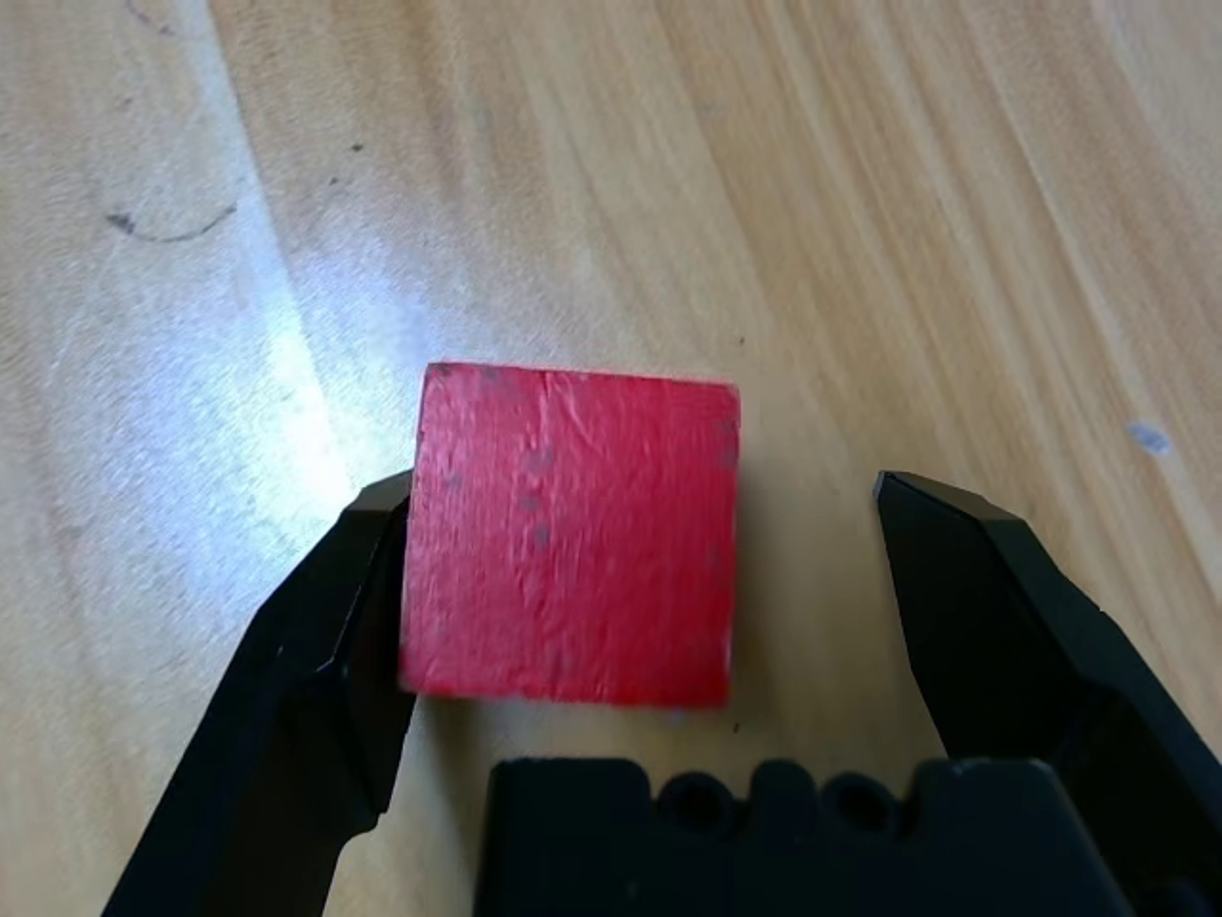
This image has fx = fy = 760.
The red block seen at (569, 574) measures 1.6 inches across.
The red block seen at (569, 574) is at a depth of 3.6 inches.
